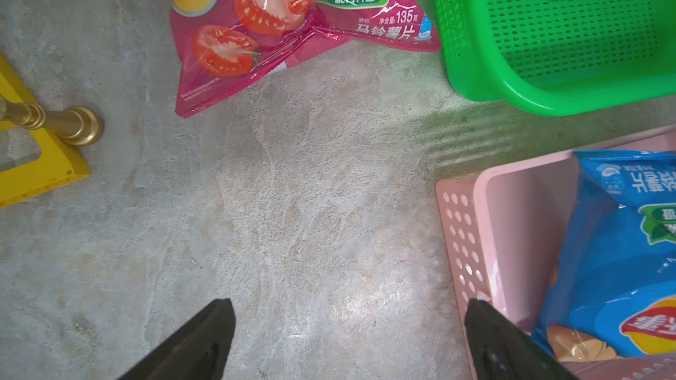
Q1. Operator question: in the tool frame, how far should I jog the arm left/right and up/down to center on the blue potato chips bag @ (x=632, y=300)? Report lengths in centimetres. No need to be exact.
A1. 20 centimetres right / 7 centimetres down

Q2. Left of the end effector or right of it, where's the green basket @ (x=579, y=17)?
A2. Right

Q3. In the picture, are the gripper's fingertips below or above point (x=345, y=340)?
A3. Above

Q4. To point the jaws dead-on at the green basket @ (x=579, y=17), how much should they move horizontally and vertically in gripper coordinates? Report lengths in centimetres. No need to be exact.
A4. 27 centimetres right / 10 centimetres up

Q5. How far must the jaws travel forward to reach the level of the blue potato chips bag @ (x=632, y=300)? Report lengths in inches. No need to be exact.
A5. About 2 inches

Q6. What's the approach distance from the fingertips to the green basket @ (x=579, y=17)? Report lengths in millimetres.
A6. About 275 millimetres

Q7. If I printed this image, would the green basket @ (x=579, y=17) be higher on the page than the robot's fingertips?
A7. Yes

